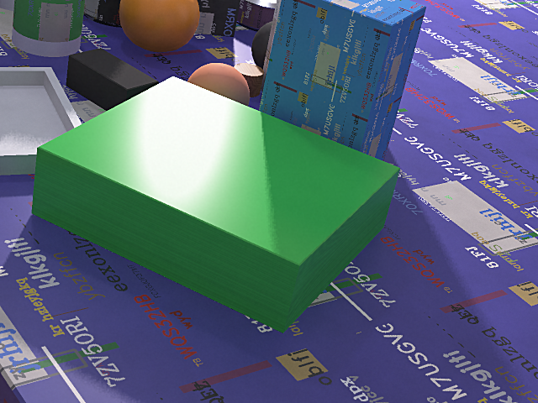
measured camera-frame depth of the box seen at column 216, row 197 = 72.3 centimetres
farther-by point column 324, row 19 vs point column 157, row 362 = 15.4 centimetres
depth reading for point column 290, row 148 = 80.6 centimetres
